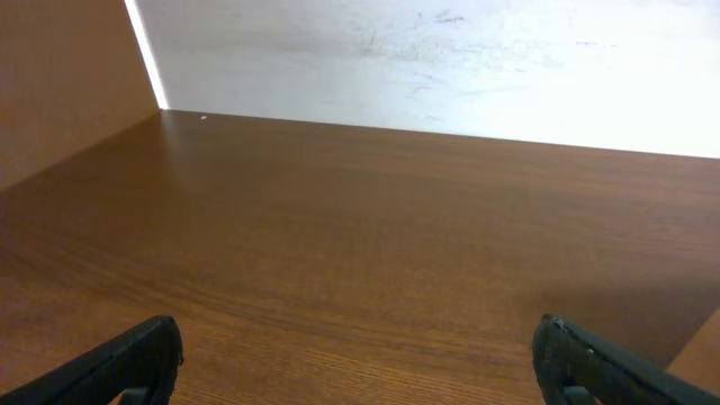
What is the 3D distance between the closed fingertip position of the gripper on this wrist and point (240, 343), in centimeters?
20.7

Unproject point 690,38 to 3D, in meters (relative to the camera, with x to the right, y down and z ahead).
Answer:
(0.414, -0.207, 0.454)

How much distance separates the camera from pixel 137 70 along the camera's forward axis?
65.0cm

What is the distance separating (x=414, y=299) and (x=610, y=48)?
44.4cm

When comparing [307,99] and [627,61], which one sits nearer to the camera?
[627,61]

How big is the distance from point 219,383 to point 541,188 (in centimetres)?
40.5

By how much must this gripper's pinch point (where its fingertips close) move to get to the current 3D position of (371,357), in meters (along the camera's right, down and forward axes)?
(0.009, 0.075, 0.164)

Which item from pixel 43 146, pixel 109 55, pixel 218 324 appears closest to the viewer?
pixel 218 324

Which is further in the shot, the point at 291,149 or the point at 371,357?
the point at 291,149

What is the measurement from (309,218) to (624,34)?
1.539 feet

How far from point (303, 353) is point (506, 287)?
0.179 m

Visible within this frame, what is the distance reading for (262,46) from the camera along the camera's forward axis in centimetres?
60.5

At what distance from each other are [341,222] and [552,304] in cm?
21.3

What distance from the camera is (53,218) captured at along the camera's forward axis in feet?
1.340

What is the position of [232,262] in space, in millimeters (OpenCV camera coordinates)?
(-121, 56, 344)

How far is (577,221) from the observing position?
394mm

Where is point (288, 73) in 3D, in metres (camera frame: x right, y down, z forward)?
(-0.122, -0.220, 0.617)

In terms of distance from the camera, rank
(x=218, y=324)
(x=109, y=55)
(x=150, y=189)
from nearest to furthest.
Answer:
1. (x=218, y=324)
2. (x=150, y=189)
3. (x=109, y=55)

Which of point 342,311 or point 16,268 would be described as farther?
point 16,268

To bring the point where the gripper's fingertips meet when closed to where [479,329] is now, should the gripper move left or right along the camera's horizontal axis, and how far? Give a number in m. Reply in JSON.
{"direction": "right", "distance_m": 0.092}

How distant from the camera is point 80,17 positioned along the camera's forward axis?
1.784 ft

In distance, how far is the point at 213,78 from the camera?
65.8cm

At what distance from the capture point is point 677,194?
1.436 ft

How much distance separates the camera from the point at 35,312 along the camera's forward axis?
0.968 feet

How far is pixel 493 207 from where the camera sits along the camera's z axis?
41.6cm

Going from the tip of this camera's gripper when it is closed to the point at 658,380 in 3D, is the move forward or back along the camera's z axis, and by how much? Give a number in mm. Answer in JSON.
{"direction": "back", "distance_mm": 35}

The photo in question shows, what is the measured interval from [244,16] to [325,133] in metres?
0.228
